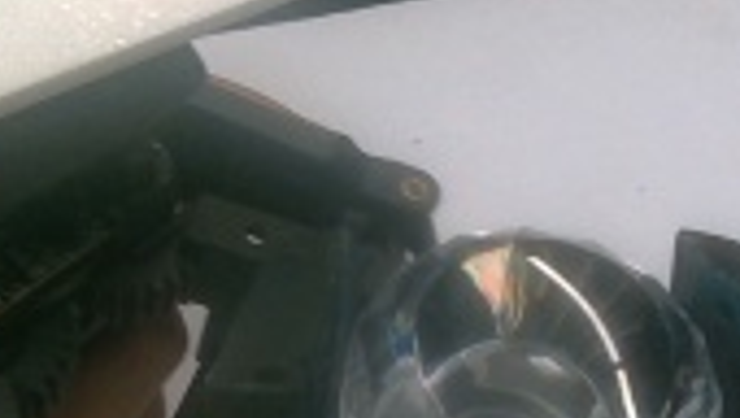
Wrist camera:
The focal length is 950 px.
**Question:** Along the viewing direction, how far away is point column 485, row 15?
**Answer:** 500 mm

**Question:** Find the real distance, not the image one, between point column 729, row 71 and point column 154, row 359.
**Answer:** 356 mm

**Question:** Depth reading at point column 154, row 359?
**Answer:** 181 mm

**Question:** I'd like the distance from the camera to point column 2, row 363.
**Answer:** 139 mm

**Question:** How far away from the viewer does point column 176, row 128 sit?
**Answer:** 173 mm

**Question:** Along the viewing direction, how far away is point column 729, row 71?
**Answer:** 449 mm

**Question:** Tell me how far into the scene point column 498, row 119 sits, measured from the camera.
**Answer:** 419 mm

**Question:** What is the distance between the camera and point column 733, row 145?
**Answer:** 399 mm

